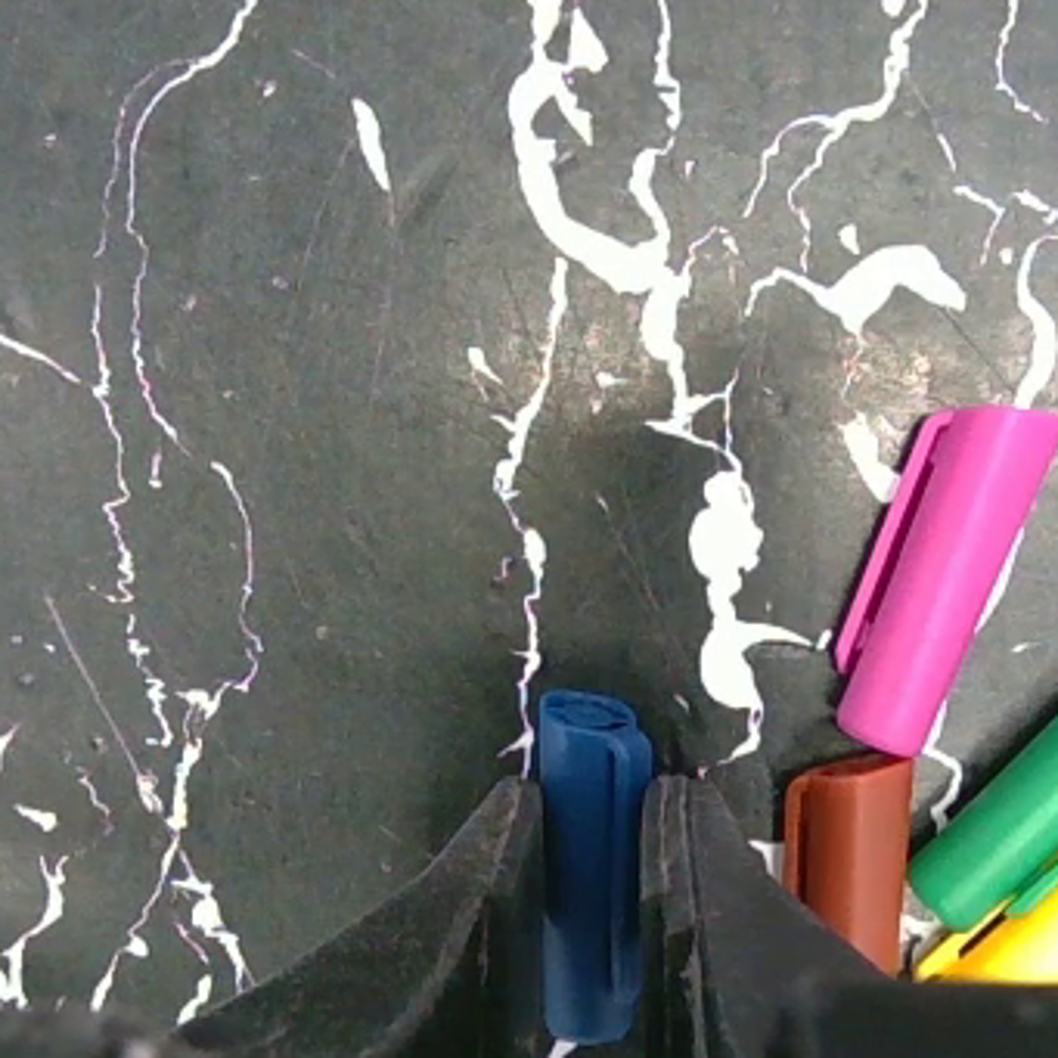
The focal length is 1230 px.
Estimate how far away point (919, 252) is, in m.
0.141
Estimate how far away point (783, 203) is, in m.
0.140
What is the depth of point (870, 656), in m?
0.140
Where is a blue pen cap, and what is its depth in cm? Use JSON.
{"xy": [597, 761], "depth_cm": 14.4}
